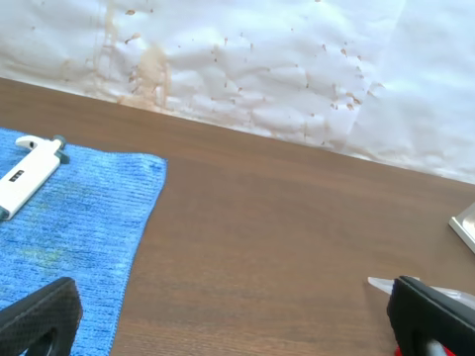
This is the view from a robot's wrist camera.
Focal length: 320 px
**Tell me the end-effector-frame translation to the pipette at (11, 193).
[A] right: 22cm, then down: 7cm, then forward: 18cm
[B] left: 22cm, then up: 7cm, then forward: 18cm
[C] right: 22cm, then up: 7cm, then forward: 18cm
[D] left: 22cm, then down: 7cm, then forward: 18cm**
[D]

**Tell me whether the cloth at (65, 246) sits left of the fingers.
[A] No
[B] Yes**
[B]

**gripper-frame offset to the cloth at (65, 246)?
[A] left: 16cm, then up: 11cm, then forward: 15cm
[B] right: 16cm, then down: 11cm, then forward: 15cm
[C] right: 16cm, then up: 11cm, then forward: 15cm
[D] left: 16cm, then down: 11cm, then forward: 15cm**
[D]

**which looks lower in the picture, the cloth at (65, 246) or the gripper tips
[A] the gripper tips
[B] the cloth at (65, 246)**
[A]

